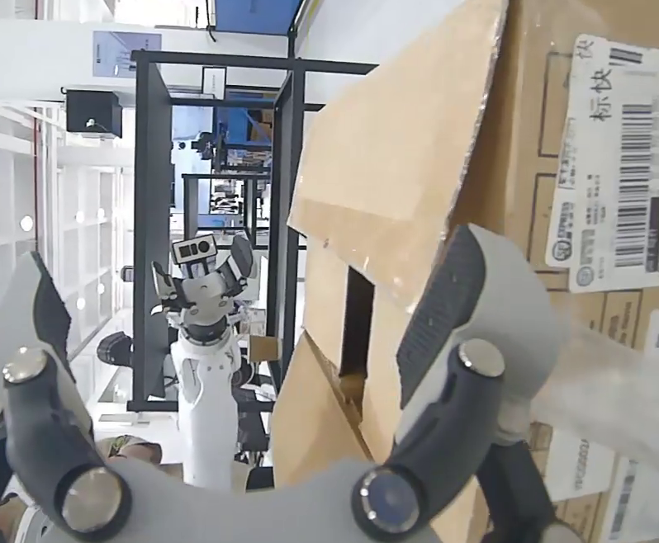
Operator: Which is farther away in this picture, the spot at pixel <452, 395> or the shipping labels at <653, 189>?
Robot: shipping labels at <653, 189>
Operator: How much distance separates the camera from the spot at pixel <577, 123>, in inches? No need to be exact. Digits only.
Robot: 5
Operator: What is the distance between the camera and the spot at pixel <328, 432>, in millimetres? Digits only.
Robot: 319
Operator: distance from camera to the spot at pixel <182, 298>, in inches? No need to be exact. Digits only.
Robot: 19
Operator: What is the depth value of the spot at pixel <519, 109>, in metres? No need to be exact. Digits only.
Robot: 0.13
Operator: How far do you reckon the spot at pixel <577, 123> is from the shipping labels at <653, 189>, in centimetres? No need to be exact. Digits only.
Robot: 4
